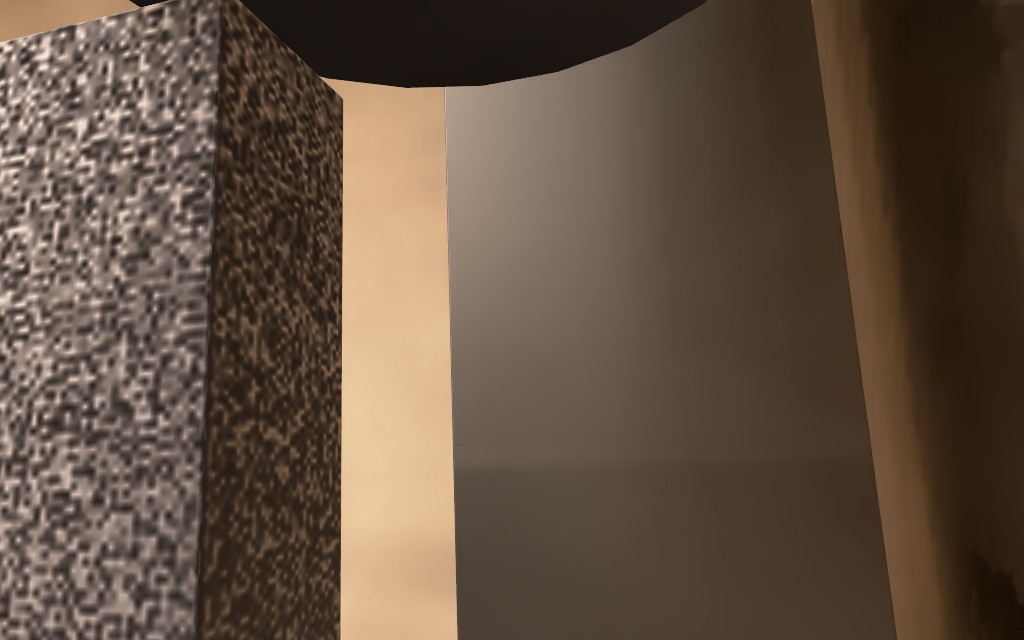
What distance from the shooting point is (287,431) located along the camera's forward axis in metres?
0.24

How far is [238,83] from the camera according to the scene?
228mm

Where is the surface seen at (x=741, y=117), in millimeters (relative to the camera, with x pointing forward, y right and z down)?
(515, 175, -154)

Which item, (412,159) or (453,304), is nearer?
(453,304)

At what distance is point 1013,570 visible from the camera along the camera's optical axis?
60.8 cm

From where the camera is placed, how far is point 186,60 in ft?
0.74

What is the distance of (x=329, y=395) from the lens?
0.27m

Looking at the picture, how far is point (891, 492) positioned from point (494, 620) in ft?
2.44

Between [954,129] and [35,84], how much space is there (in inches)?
28.67

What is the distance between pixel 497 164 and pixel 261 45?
0.33 meters

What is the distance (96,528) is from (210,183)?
4.34 inches

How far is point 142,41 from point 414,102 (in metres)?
1.36

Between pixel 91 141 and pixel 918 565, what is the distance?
101.8 cm

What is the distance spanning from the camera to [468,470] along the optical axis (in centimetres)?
52.6

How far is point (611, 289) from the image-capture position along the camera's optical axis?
0.52m

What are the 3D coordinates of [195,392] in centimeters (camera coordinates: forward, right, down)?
(20.2, -9.5, 2.2)

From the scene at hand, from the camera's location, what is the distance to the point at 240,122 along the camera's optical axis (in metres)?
0.23

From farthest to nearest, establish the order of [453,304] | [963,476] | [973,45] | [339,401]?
1. [963,476]
2. [973,45]
3. [453,304]
4. [339,401]

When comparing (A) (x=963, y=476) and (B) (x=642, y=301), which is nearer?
(B) (x=642, y=301)

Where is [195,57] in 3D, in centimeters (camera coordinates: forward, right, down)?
(22.4, -10.5, -8.7)

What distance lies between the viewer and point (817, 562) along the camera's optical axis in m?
0.45

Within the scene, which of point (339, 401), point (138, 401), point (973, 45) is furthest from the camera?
point (973, 45)
